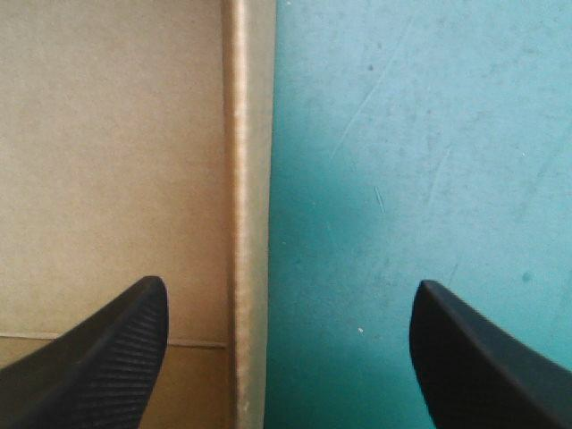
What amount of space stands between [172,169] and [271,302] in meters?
0.076

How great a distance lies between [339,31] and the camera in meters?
0.187

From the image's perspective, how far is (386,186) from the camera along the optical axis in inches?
7.76

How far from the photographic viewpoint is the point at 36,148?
19.5 centimetres

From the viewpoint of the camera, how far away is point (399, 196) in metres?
0.198

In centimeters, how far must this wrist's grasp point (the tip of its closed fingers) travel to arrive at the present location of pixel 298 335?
9.2

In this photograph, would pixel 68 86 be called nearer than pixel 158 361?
No

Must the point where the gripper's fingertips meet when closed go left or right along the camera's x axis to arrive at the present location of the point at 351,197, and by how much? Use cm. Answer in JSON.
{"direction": "right", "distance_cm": 2.9}

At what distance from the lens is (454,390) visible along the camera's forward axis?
0.314ft

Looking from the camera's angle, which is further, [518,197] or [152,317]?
[518,197]

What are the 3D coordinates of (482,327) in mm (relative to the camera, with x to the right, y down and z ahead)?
(41, 28, 93)

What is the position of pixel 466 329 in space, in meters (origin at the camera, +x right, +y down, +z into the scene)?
(0.038, 0.028, 0.092)

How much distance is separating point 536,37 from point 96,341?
7.80 inches

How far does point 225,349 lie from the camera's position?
0.676 ft

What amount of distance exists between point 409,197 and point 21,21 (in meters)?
0.182

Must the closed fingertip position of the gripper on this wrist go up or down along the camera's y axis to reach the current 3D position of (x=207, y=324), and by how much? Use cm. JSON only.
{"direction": "down", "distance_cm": 2.9}

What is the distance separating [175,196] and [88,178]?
0.127 ft

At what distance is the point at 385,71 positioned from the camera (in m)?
0.189

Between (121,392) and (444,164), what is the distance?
15.6cm

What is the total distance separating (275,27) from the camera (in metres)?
0.187

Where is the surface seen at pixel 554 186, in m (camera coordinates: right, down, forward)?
(0.119, -0.003, 0.196)

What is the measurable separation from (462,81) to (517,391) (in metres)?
0.148

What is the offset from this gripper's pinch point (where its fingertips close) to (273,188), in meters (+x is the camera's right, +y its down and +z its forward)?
(-0.007, -0.035, 0.075)

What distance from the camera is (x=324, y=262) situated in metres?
0.203
